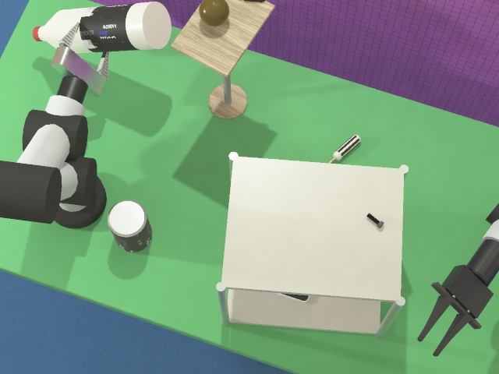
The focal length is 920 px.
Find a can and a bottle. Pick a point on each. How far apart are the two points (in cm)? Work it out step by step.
Can: pixel (129, 225), depth ~ 171.5 cm
Bottle: pixel (111, 27), depth ~ 172.9 cm
Gap in the image plane ~ 37.4 cm
Depth gap = 172.9 - 171.5 = 1.4 cm
Total distance = sqrt(gap in the image plane**2 + depth gap**2) = sqrt(37.4**2 + 1.4**2) = 37.4 cm
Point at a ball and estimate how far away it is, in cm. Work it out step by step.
Location: (214, 12)
Edges: (199, 13), (228, 13)
Span in pixels = 228 - 199 = 29 px
True span ~ 5.1 cm
Depth = focal length * true span / span in pixels = 920 * 5.1 / 29 = 161.8 cm
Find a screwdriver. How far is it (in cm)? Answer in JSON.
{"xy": [345, 148], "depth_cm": 186.5}
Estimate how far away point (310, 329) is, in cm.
175.3
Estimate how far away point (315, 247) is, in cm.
152.3
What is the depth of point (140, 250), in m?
1.806
